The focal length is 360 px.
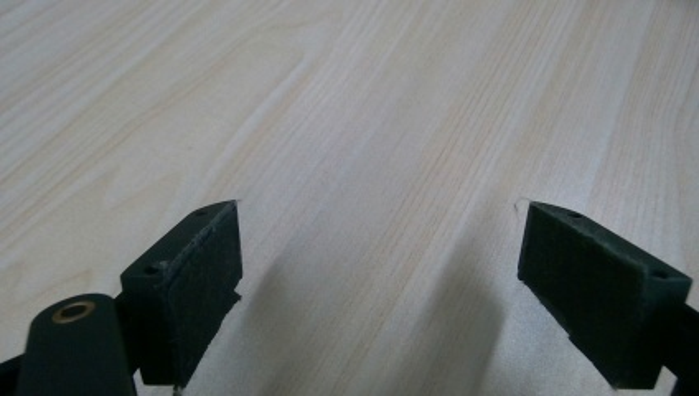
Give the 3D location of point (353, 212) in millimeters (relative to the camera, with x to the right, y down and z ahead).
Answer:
(1, 5, 123)

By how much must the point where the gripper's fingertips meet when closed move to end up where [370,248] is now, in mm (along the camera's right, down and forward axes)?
(-3, 9, 4)

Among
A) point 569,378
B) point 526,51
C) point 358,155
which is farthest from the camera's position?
point 526,51

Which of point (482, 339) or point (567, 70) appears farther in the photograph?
point (567, 70)

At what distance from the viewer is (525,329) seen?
4.20 inches

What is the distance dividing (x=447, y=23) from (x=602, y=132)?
79mm

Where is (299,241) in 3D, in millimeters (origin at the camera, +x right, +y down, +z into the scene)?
(-17, 14, 118)

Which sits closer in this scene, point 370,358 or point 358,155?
point 370,358

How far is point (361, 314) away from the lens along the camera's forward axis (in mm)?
109

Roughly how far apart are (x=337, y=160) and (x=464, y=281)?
60 mm

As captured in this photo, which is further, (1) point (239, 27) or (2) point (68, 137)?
(1) point (239, 27)

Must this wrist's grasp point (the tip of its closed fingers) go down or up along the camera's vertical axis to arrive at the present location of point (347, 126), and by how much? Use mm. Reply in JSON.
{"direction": "up", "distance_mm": 35}

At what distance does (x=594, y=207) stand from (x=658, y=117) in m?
0.05

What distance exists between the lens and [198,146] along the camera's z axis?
13.4cm

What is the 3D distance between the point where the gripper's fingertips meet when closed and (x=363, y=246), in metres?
0.01

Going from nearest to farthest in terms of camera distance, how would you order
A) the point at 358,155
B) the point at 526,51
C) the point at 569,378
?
1. the point at 569,378
2. the point at 358,155
3. the point at 526,51

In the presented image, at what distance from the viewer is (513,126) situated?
0.450 feet

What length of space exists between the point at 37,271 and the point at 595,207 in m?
0.19

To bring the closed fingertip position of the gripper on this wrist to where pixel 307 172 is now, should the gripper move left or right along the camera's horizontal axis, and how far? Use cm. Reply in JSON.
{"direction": "left", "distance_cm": 2.5}

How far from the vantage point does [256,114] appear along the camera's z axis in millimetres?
140

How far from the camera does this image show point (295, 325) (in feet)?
0.35

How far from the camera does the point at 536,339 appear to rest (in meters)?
0.10

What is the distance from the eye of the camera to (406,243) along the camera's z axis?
0.12 m

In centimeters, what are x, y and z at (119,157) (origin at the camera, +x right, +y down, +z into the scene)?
(-8.6, -1.5, 13.3)

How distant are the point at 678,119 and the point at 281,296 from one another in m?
0.16

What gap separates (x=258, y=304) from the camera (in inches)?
4.33

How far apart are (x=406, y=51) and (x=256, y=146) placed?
0.08 meters
